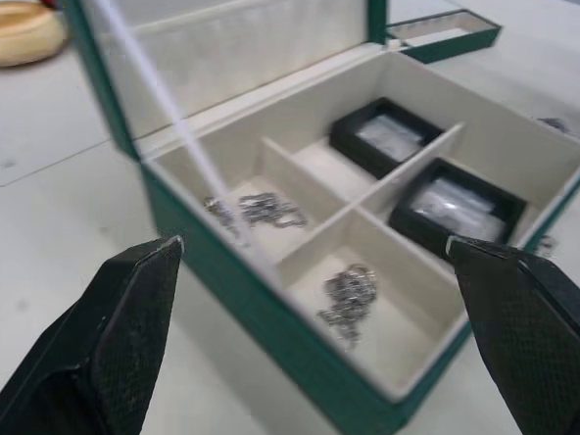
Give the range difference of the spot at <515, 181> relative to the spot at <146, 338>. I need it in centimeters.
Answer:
21.0 cm
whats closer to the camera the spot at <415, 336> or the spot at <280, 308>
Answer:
The spot at <280, 308>
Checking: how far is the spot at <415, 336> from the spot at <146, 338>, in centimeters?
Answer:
17.2 cm
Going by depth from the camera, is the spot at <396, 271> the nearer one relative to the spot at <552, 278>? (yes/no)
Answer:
No
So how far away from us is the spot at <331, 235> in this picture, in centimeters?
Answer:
22.1 cm
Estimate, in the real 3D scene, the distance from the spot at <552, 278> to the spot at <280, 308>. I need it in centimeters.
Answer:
10.1 cm
